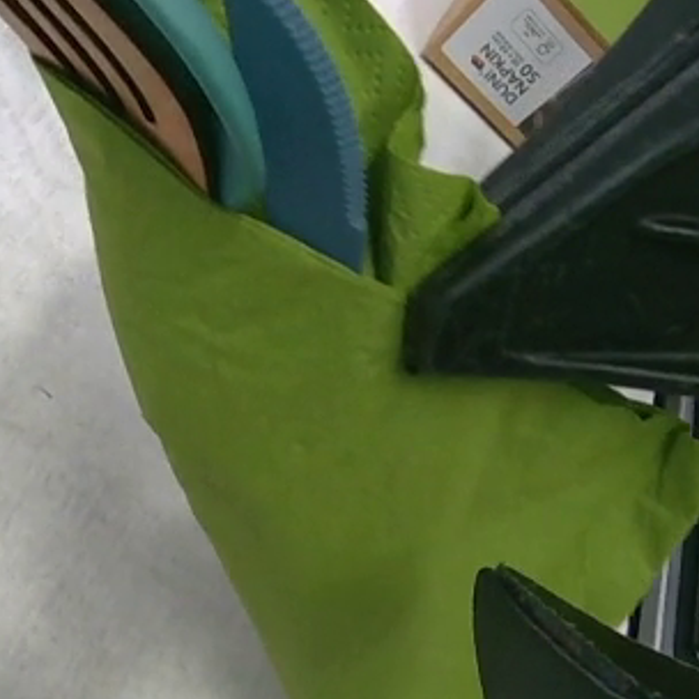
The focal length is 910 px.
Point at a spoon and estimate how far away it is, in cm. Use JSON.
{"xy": [166, 33], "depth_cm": 9.4}
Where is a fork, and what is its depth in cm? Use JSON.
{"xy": [171, 127], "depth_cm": 10.9}
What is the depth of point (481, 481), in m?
0.159
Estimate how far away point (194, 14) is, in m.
0.095
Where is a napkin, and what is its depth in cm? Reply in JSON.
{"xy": [336, 490], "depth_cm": 15.1}
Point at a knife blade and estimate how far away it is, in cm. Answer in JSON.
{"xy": [288, 113], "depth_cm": 10.7}
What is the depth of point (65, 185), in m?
0.268
